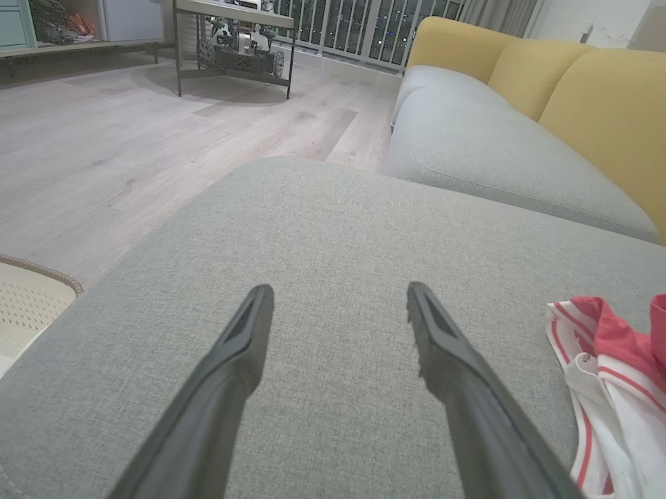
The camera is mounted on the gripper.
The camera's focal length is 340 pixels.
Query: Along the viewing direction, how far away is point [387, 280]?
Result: 28.8 centimeters
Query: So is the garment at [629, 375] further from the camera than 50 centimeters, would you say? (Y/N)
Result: N
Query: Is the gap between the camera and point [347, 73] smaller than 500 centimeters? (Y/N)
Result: Y
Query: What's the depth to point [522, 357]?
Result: 24.3 centimeters
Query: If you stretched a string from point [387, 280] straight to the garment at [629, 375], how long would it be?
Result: 17.1 centimeters
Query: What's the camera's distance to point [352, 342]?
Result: 23.6 centimeters
